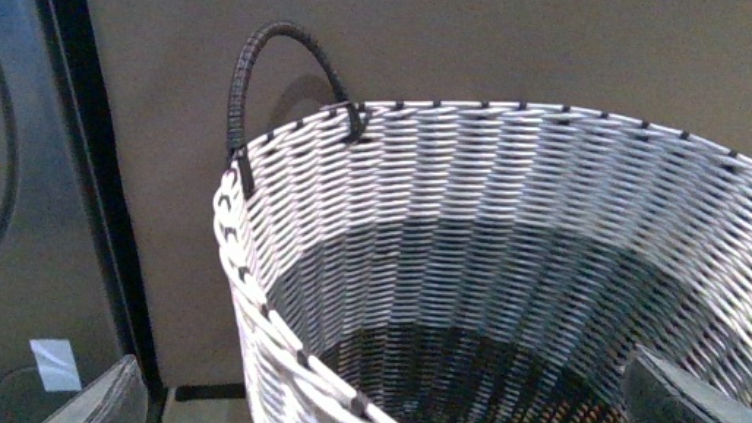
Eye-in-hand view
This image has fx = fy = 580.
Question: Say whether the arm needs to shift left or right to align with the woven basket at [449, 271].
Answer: I'm going with right.

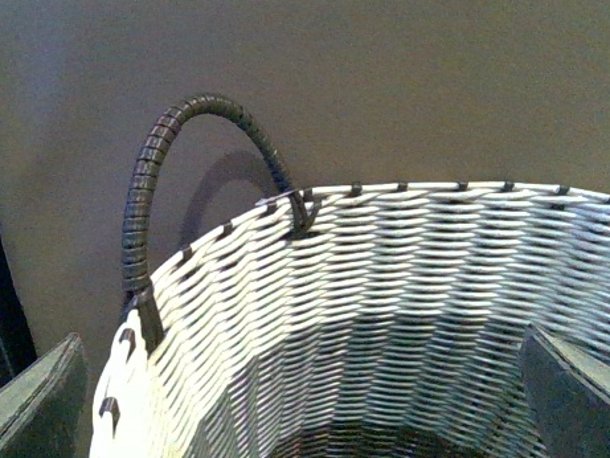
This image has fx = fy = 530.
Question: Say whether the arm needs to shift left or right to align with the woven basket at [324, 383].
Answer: I'm going with right.

